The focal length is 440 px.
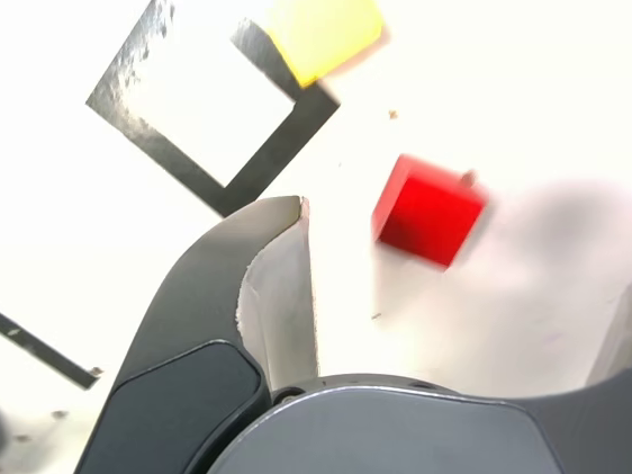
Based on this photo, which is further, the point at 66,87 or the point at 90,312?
the point at 90,312

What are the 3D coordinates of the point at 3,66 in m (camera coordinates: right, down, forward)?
(-0.171, -0.093, 0.236)

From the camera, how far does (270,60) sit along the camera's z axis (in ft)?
0.74

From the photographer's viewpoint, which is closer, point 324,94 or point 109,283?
point 324,94

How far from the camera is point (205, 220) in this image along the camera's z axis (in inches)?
10.37

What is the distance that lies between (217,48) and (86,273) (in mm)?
169

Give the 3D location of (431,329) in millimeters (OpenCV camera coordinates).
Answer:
(74, 59, 283)

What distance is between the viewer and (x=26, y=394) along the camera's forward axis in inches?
13.22

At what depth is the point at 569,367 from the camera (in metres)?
0.29

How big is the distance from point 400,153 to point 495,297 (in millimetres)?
109

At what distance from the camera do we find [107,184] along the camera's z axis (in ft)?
0.85

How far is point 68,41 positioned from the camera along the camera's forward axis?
0.23 metres

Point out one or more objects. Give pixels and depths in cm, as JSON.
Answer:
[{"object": "red cube", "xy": [430, 211], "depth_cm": 21.4}]

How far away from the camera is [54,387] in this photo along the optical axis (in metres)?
0.33

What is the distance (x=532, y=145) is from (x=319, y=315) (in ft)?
0.52

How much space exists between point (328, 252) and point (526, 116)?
129 millimetres

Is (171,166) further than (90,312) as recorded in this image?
No

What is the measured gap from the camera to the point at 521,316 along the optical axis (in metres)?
0.28
